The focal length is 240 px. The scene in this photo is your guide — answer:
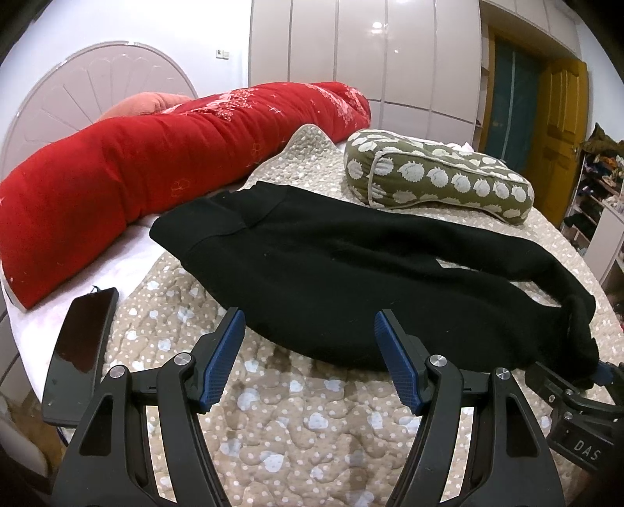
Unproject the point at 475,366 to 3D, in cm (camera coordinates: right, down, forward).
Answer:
(13.3, 8.9, 14.2)

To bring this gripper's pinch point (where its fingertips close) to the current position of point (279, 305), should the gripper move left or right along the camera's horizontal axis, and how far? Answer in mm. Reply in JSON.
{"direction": "left", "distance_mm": 21}

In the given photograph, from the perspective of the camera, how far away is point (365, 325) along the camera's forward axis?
0.174 meters

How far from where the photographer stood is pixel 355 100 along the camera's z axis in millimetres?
1052

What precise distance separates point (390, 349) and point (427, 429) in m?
0.048

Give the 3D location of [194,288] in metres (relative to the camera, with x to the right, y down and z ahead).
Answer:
(-0.114, 0.032, 0.217)

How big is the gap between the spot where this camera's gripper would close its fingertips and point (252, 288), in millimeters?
63

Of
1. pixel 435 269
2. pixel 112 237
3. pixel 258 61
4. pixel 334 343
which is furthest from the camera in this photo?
pixel 258 61

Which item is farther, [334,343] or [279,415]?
[334,343]

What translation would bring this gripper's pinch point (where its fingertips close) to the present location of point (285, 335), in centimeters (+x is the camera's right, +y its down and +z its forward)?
(-1.6, 2.1, 2.9)

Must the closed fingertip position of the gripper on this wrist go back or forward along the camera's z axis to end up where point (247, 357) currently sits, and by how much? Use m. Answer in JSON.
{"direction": "forward", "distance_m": 0.035}

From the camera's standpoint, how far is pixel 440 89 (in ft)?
4.663

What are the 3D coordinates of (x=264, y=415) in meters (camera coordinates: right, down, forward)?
(-0.028, 0.103, 0.127)

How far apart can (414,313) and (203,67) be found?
2008mm

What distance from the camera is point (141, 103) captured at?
0.557 metres

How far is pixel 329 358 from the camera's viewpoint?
0.154 metres

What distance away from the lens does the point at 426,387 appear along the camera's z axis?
0.065 m

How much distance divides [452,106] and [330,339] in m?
2.210

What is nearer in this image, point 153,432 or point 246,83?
point 153,432

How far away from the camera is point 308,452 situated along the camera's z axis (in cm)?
10.7

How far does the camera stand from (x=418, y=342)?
0.284 ft

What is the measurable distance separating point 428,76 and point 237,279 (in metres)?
2.183

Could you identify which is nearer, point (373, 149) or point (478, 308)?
point (478, 308)

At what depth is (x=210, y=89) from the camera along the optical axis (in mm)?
1411

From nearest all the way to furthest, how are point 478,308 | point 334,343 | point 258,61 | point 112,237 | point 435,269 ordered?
point 334,343 → point 478,308 → point 435,269 → point 112,237 → point 258,61

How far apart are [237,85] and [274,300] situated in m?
2.301

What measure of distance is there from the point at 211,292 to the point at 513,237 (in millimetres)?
368
